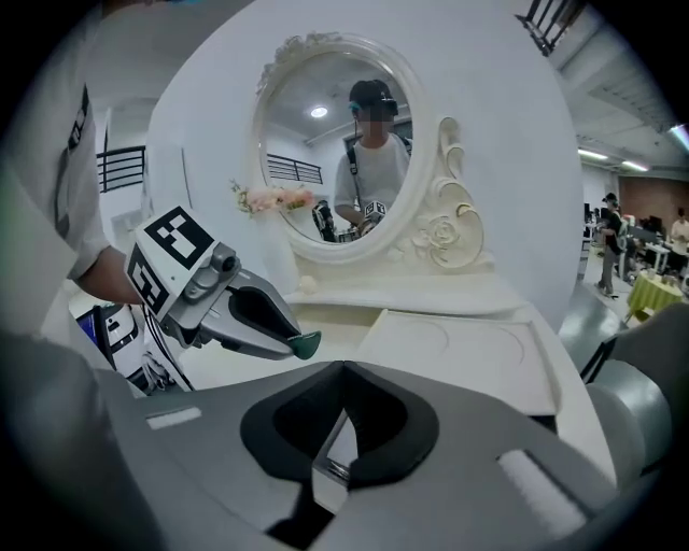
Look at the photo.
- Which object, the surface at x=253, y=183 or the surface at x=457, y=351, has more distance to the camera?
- the surface at x=253, y=183
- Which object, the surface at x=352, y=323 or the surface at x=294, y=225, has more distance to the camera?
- the surface at x=294, y=225
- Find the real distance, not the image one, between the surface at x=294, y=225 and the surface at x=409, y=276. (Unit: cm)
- 37.8 centimetres
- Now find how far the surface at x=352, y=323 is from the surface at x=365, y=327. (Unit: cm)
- 4.2 centimetres
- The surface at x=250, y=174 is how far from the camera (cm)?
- 42.2 centimetres
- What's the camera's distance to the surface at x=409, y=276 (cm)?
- 37.1 centimetres
